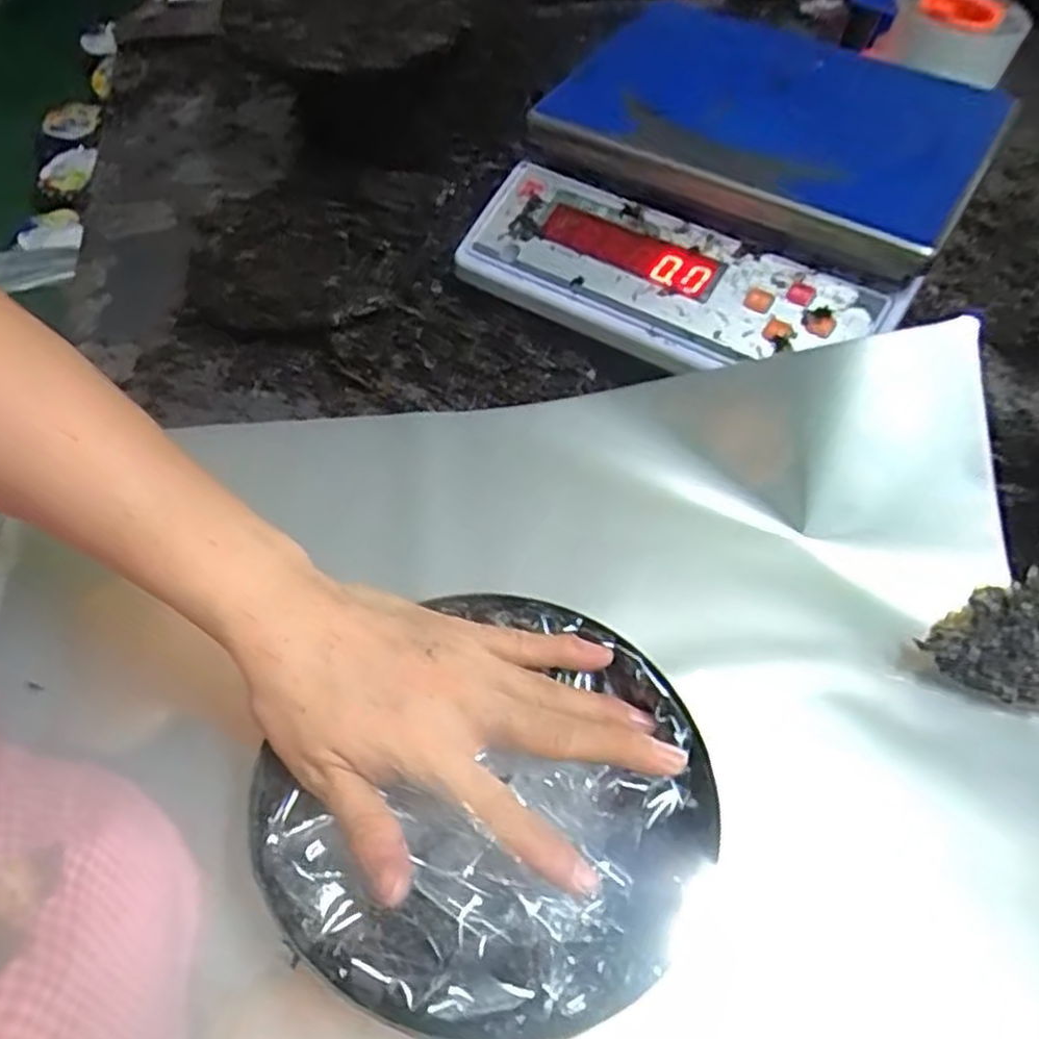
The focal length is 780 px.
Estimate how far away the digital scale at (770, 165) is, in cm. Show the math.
Opposite edges: (535, 101), (928, 272)
Real size: about 29.3 cm
Apparent size = sqrt((928 - 535)^2 + (272 - 101)^2) = 429 px
Depth = focal length * real size / apparent size = 780 * 29.3 / 429 = 53.3 cm
